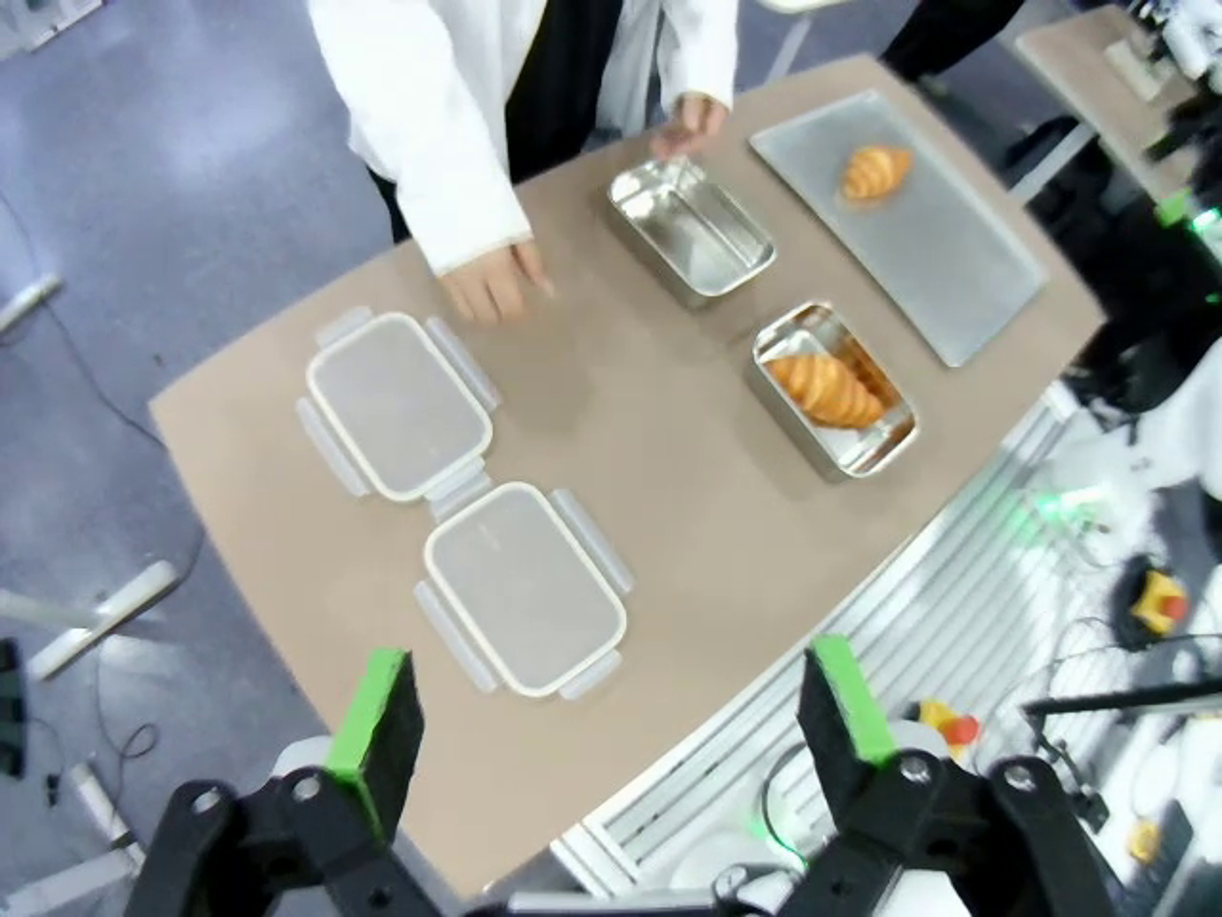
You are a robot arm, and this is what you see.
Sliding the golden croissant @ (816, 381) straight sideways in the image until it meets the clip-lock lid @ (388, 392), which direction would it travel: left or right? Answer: Left.
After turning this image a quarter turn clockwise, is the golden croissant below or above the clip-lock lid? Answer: Below.
